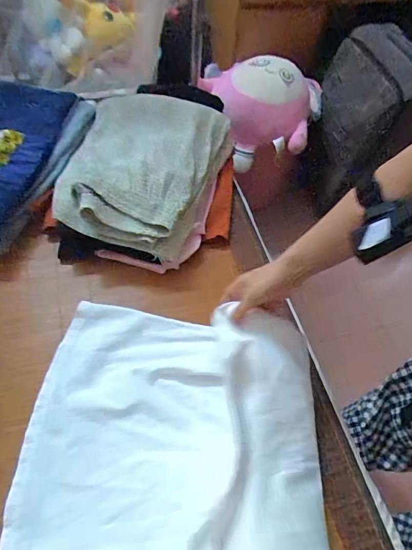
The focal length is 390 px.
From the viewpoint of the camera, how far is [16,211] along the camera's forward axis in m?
0.69

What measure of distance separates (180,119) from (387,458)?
0.76 metres

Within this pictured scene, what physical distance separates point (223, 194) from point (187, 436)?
45.0 centimetres

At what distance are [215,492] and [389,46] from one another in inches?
51.32

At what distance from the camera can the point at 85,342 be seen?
60.0 cm

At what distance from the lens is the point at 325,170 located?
117.7 centimetres

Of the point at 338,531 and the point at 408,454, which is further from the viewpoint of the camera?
the point at 408,454

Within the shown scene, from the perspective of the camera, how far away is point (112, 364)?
0.59 metres

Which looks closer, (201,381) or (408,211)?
(408,211)

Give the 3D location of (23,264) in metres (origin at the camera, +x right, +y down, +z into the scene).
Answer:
(-0.323, -0.019, 0.700)

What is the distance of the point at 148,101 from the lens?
0.83m

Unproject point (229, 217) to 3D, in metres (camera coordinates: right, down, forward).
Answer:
(0.046, -0.112, 0.766)

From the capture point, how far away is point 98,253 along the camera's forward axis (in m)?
0.69

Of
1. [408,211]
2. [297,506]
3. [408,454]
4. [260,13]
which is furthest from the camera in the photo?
[260,13]

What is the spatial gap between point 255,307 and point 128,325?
21.5 centimetres

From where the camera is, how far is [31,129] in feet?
2.94

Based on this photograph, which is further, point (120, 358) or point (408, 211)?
point (120, 358)

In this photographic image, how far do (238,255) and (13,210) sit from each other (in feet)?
1.33

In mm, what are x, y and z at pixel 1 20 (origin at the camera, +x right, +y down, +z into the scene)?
(-642, -797, 1236)

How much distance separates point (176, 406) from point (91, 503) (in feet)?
0.51

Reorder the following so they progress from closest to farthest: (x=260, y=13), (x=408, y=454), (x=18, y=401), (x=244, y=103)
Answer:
(x=18, y=401)
(x=408, y=454)
(x=244, y=103)
(x=260, y=13)

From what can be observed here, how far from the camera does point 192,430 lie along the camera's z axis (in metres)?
0.55

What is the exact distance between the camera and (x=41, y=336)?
2.019 ft
